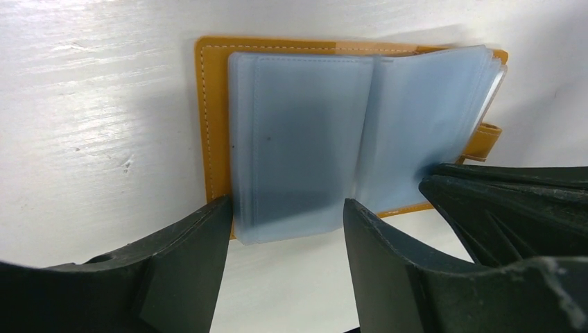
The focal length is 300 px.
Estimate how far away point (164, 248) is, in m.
0.08
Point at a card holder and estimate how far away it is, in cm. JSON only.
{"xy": [299, 95], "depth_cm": 12.9}
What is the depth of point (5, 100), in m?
0.11
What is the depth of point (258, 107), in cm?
12.6
